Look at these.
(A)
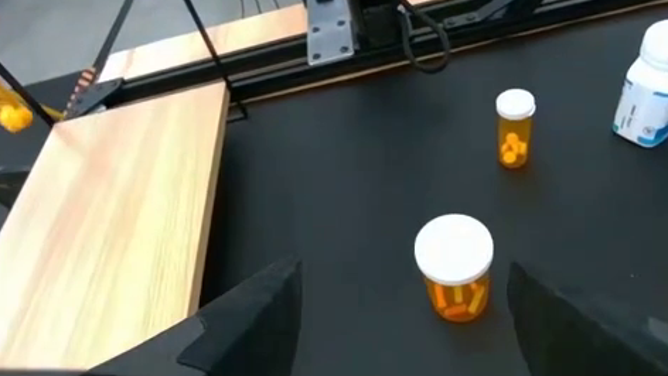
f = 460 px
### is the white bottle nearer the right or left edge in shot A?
right

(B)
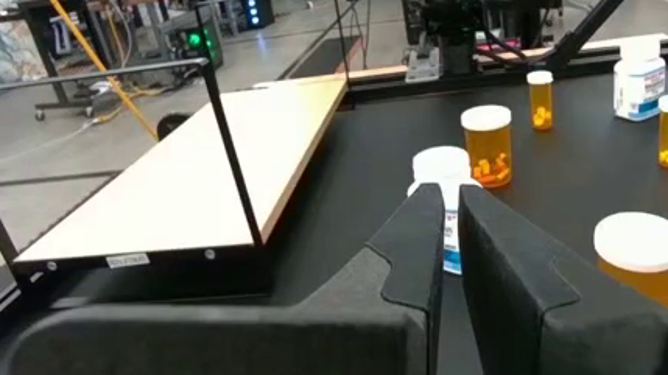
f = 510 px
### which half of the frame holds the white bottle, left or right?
right

